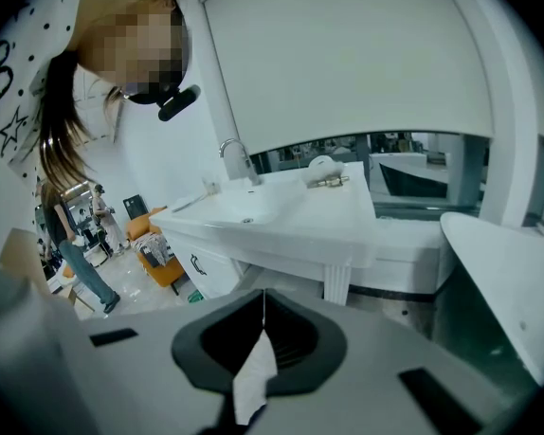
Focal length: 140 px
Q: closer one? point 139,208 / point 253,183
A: Looks like point 253,183.
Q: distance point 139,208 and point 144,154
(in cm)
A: The distance is about 156.4 centimetres.
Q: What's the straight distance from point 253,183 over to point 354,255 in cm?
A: 63.2 centimetres
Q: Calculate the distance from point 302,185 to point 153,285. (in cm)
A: It's about 188.1 centimetres.
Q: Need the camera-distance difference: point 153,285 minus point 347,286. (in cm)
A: About 101.1 centimetres further away.
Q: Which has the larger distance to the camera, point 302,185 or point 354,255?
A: Probably point 302,185.
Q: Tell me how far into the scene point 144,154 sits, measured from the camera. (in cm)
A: Estimated at 145.5 centimetres.
